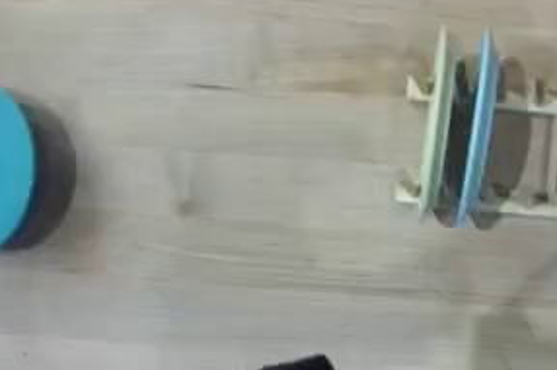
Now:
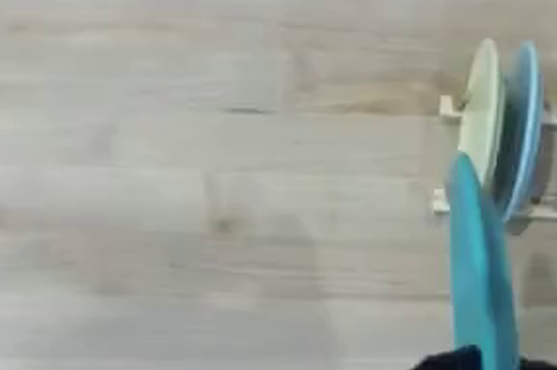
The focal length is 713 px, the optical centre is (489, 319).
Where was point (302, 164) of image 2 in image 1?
[265, 146]
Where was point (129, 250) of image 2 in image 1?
[92, 230]
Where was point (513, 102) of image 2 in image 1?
[470, 94]
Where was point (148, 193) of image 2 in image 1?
[111, 172]
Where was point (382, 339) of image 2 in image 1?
[341, 333]
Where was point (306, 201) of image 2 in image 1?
[268, 185]
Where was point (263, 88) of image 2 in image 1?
[227, 63]
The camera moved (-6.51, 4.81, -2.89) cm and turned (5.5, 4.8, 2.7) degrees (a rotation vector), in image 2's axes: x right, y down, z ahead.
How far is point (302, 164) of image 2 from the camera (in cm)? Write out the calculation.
In image 1: (265, 146)
Lens distortion: small
Corrected for the turn = (265, 146) rotated by (-5.5, -4.8, -2.7) degrees = (196, 225)
Disparity in x = 196 - 302 = -106 px
Pixels from centre = 196 - 489 = -293 px
Depth = (focal length * move right - pixels from centre * move ahead) / disparity = (713 * (-6.51) - (-293) * (-2.89)) / (-106) = (-4641.63 - 846.77) / (-106) = -5488.4 / (-106) = 51.8 cm
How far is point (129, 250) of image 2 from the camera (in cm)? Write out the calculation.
In image 1: (92, 230)
Lens distortion: small
Corrected for the turn = (92, 230) rotated by (-5.5, -4.8, -2.7) degrees = (10, 317)
Disparity in x = 10 - 129 = -119 px
Pixels from centre = 10 - 489 = -479 px
Depth = (focal length * move right - pixels from centre * move ahead) / disparity = (713 * (-6.51) - (-479) * (-2.89)) / (-119) = (-4641.63 - 1384.31) / (-119) = -6025.94 / (-119) = 50.6 cm
